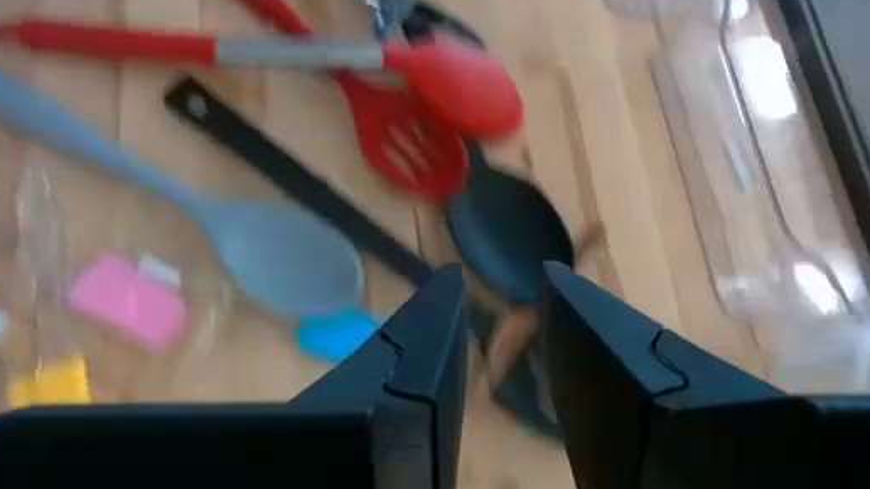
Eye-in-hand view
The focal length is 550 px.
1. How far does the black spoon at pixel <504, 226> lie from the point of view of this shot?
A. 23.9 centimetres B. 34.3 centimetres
B.
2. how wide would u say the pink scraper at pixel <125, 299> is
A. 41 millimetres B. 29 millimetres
A.
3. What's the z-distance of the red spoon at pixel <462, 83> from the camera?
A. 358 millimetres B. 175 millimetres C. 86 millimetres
A.
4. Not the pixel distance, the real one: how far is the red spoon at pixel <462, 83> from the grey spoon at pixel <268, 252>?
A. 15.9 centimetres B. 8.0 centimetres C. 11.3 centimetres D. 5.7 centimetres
A.
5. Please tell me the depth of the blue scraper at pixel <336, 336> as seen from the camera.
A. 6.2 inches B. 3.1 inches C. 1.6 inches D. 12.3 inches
D.
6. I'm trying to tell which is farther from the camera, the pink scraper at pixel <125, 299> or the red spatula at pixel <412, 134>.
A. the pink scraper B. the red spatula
B.
